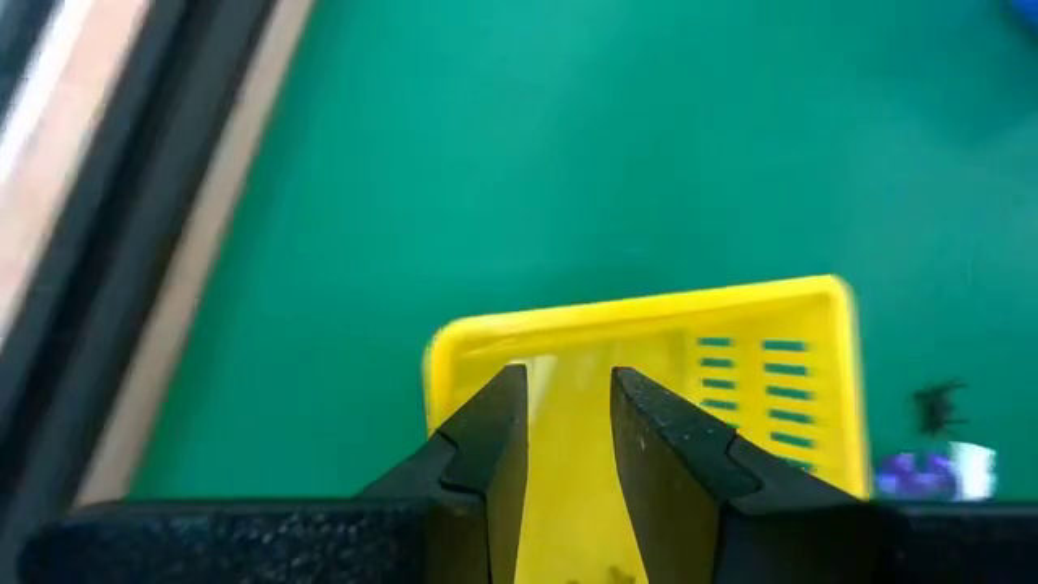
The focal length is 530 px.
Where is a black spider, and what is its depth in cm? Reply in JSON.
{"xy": [935, 404], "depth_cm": 23.3}
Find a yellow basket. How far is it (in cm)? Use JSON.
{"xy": [748, 347], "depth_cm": 16.0}
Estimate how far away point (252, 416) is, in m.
0.138
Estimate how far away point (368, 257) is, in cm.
14.9
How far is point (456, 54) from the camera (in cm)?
15.8
